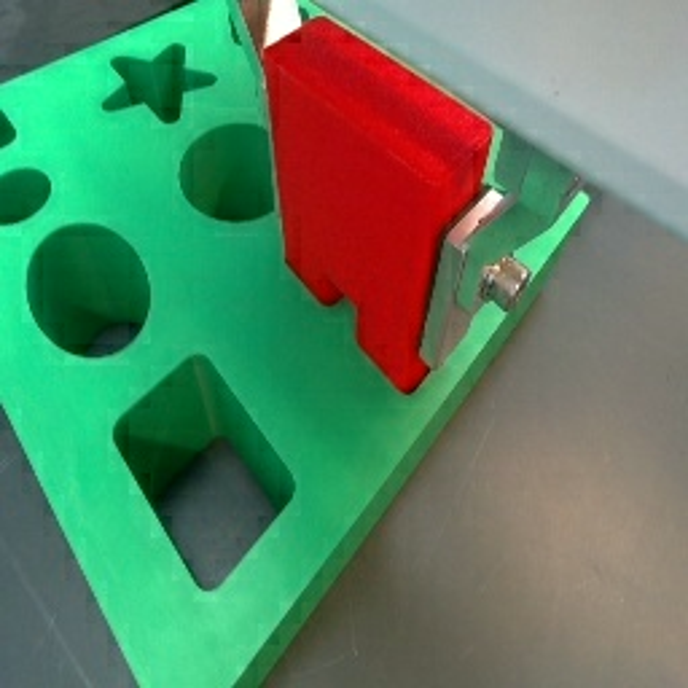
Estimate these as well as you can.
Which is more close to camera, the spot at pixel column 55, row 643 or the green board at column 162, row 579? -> Pretty sure it's the green board at column 162, row 579.
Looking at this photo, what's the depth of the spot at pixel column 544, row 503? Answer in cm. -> The camera is 18.7 cm from the spot at pixel column 544, row 503.
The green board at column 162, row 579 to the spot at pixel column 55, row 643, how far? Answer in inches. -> They're about 2.8 in apart.
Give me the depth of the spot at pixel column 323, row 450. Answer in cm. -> The spot at pixel column 323, row 450 sits about 13.4 cm away.
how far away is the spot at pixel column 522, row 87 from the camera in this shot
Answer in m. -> Depth: 0.064 m.
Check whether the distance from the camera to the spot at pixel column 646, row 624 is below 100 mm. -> no
